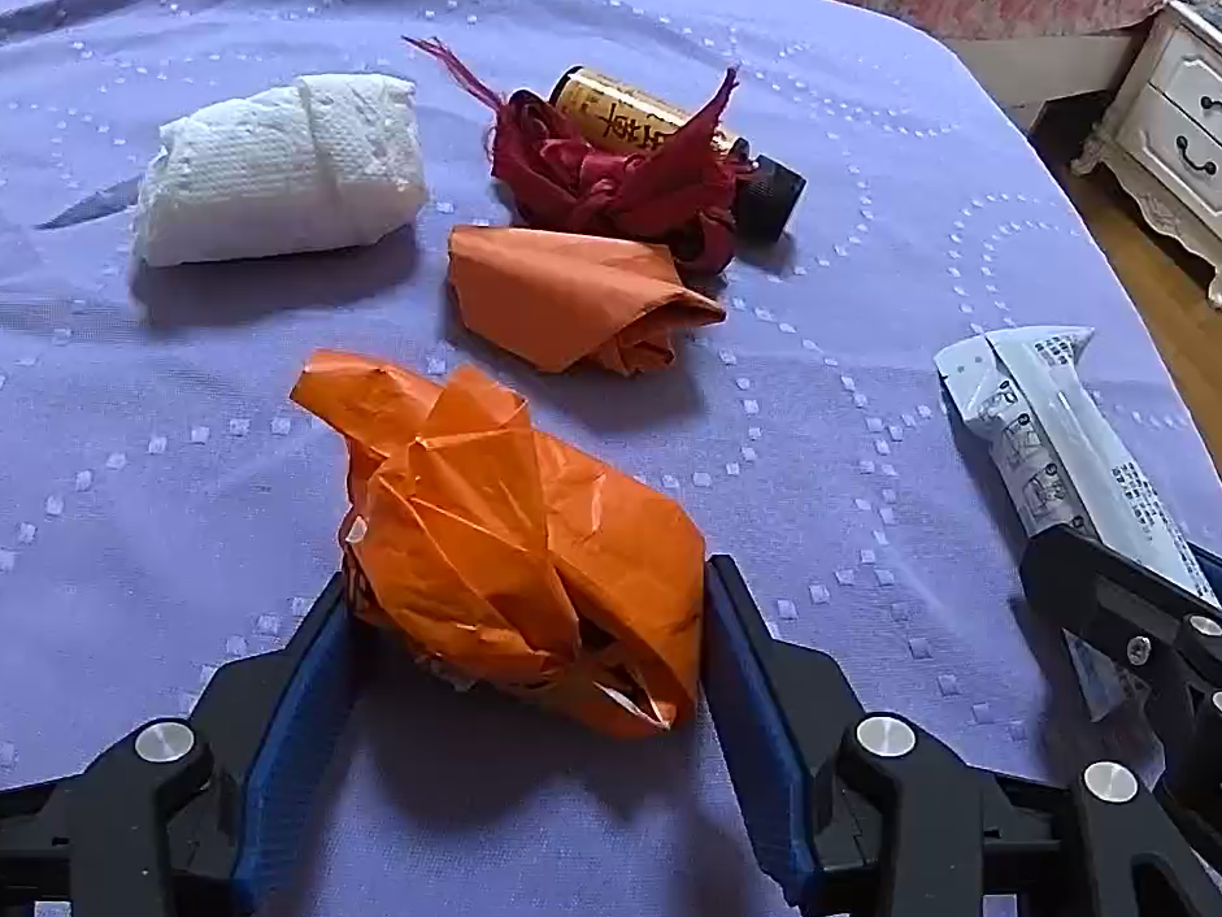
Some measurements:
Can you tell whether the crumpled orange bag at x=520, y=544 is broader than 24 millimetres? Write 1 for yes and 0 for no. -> 1
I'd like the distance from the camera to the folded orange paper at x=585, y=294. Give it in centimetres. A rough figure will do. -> around 15 centimetres
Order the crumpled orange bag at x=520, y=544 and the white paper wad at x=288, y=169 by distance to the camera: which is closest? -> the crumpled orange bag
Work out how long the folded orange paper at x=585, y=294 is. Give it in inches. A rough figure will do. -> around 2 inches
